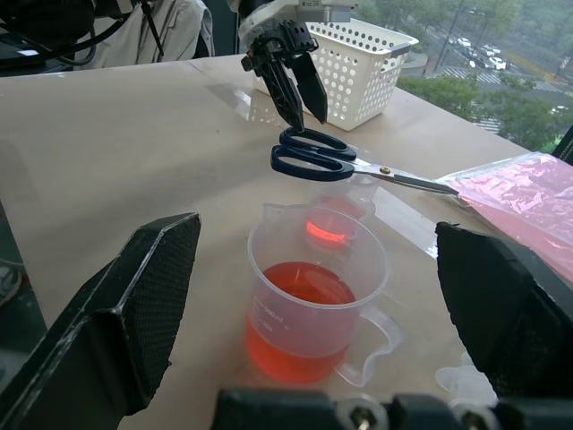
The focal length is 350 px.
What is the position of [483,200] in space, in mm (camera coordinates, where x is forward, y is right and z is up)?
(428, 245, 17)

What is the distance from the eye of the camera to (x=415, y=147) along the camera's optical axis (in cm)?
56.0

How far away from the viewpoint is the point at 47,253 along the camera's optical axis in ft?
1.02

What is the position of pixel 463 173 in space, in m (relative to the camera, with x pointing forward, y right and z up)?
(0.482, 0.247, 0.056)

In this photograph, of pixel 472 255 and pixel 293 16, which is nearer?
pixel 472 255

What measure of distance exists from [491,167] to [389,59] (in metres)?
0.23

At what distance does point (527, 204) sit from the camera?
417 millimetres

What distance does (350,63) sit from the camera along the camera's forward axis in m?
0.51

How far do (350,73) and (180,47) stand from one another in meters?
0.72

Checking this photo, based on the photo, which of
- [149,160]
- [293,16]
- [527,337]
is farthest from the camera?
[149,160]

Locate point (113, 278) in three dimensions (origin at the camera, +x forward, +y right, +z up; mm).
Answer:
(64, -31, -12)

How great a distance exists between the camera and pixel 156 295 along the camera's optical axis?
0.234 feet

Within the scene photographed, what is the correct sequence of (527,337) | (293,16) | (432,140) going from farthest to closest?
(432,140) → (293,16) → (527,337)

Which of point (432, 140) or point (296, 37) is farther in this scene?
point (432, 140)

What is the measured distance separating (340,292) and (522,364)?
8.25 inches

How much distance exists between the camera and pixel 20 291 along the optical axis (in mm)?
874

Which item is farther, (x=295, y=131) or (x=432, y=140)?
(x=432, y=140)

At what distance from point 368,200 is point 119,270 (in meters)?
0.39

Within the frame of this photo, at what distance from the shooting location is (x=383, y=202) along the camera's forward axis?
43.1cm

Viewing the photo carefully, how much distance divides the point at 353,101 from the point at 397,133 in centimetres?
10.4

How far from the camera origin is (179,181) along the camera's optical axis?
414 mm

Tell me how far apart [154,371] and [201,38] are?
1.21m

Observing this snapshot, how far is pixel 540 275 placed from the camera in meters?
0.07
